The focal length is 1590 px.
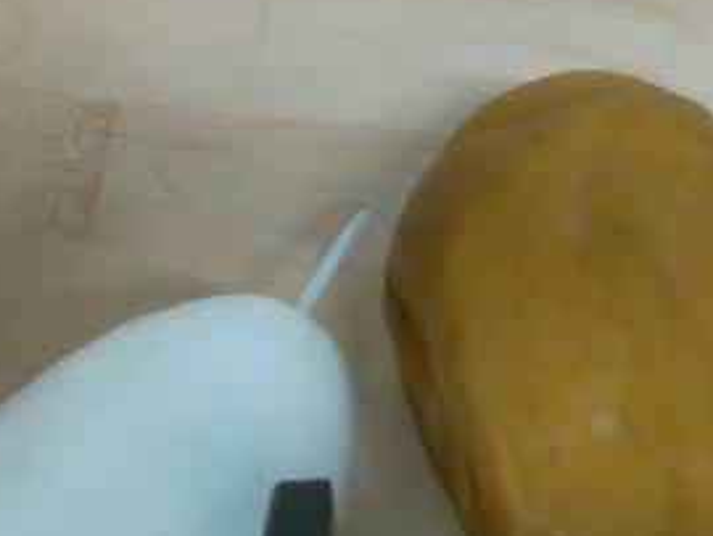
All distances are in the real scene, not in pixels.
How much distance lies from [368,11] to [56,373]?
0.289ft

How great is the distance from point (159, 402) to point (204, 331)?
13mm

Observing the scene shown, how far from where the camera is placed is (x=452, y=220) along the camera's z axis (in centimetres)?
21.7

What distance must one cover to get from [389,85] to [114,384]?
0.080 m

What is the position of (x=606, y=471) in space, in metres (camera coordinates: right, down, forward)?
(0.032, 0.026, 0.204)

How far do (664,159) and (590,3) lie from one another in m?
0.063

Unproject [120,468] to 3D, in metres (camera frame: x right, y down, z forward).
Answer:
(-0.031, 0.026, 0.208)

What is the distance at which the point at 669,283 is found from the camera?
0.208m

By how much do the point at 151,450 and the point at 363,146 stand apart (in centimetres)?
7.6

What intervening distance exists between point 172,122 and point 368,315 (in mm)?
46

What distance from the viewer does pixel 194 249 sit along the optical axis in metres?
0.263

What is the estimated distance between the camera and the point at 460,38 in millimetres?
268

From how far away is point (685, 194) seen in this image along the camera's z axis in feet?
0.690

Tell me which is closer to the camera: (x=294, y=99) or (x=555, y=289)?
(x=555, y=289)

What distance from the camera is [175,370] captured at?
0.215 metres

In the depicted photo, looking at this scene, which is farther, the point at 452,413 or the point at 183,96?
the point at 183,96

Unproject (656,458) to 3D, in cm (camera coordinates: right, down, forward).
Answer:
(3.9, 2.5, 20.4)

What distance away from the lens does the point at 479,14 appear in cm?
26.9

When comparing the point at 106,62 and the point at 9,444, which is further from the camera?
the point at 106,62

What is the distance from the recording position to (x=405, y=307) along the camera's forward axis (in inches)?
8.85

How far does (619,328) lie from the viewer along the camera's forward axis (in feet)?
0.679
